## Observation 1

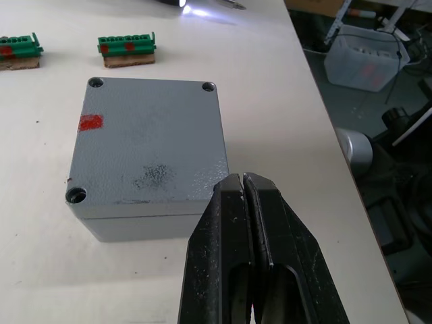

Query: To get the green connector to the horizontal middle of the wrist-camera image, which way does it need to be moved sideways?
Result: Right
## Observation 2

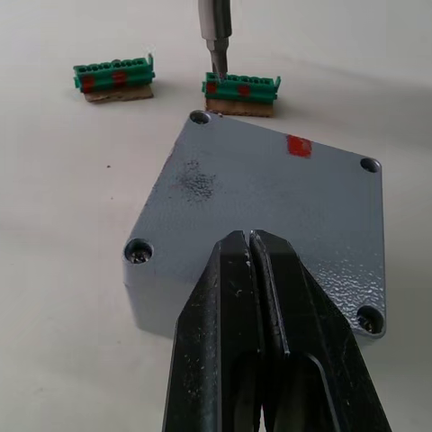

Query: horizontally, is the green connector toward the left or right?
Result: Left
